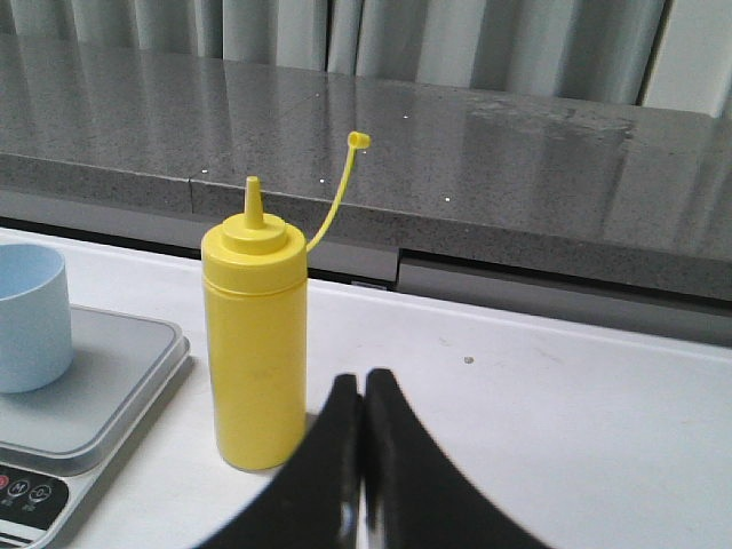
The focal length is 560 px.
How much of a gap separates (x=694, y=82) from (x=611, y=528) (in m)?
0.89

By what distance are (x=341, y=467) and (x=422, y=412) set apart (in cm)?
38.5

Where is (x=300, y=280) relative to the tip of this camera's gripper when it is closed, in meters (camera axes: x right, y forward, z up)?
(-0.040, 0.215, 0.020)

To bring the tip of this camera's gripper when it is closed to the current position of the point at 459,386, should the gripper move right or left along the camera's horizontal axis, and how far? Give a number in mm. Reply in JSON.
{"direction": "right", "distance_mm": 79}

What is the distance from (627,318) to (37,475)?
0.52 metres

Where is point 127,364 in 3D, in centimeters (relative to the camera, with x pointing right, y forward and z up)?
(-17.4, 42.0, -7.6)

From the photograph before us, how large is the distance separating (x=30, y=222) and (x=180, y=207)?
213 millimetres

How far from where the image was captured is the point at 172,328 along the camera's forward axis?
46.1 centimetres

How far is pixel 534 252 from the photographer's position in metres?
0.53

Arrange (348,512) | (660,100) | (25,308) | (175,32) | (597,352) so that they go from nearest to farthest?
(348,512) < (25,308) < (597,352) < (660,100) < (175,32)

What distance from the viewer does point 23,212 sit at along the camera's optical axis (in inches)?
26.23

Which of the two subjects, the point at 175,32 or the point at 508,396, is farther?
the point at 175,32

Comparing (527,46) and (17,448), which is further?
(527,46)

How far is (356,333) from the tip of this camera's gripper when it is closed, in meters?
0.42

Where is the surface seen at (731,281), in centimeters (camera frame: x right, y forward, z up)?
(32.8, 50.5, -1.8)

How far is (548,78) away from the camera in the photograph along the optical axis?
3.453 feet

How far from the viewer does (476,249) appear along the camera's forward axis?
546 mm

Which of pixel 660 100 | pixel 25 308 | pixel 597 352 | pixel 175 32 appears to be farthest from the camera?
pixel 175 32

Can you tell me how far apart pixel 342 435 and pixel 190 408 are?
0.38 m

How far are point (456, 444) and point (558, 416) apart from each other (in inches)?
3.63

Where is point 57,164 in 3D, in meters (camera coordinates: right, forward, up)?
(-0.327, 0.610, 0.104)

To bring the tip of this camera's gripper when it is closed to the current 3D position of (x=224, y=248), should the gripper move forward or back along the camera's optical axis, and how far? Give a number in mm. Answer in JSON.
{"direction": "forward", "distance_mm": 206}

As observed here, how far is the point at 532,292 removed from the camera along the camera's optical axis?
576 millimetres

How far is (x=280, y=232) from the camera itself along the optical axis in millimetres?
326

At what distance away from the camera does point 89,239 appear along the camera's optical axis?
0.67 meters

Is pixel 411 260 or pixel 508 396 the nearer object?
pixel 508 396

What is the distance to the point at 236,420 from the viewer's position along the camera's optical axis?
0.37 m
